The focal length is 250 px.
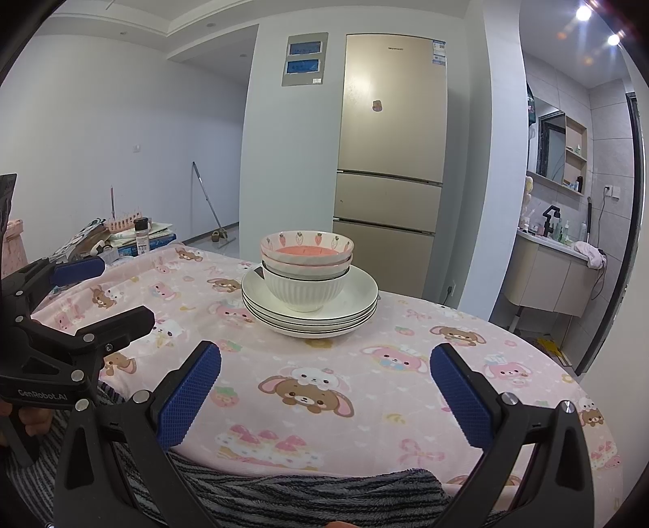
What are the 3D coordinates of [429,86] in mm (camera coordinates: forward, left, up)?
(873, -510, 888)

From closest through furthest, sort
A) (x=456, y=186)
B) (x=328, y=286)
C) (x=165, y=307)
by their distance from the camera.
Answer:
(x=328, y=286) → (x=165, y=307) → (x=456, y=186)

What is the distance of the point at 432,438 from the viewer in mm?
180

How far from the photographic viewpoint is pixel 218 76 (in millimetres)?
2369

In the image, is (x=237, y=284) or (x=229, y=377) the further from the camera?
(x=237, y=284)

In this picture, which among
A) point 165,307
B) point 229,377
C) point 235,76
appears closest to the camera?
point 229,377

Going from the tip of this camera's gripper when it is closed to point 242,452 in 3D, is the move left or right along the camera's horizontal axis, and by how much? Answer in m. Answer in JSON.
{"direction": "left", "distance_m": 0.068}

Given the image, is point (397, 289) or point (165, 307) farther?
point (397, 289)

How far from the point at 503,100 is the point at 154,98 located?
9.997ft

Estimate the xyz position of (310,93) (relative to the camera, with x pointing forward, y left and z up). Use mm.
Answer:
(1478, 91, 1295)

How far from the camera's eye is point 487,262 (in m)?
1.148

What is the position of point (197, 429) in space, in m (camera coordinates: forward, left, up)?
(0.168, 0.112, -0.141)

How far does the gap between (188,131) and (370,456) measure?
331.2 centimetres

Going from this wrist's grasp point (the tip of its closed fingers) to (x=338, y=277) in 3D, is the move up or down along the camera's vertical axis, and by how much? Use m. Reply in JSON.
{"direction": "up", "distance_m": 0.029}

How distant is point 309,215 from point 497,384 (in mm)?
1713

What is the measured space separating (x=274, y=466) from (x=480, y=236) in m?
1.345

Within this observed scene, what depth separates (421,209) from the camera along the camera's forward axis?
1.106 meters

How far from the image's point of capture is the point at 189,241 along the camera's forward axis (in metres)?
2.892

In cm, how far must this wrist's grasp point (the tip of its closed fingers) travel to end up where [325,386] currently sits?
14.3

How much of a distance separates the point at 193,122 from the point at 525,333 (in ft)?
13.507

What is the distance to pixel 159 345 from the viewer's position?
25.8 cm

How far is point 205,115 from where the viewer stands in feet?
8.163

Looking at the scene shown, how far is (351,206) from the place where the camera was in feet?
3.943

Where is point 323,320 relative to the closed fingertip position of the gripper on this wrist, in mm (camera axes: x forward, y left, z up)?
(152, 1, -20)

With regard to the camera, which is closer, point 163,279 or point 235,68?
point 163,279

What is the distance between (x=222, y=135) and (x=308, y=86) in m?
2.003

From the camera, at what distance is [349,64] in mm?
932
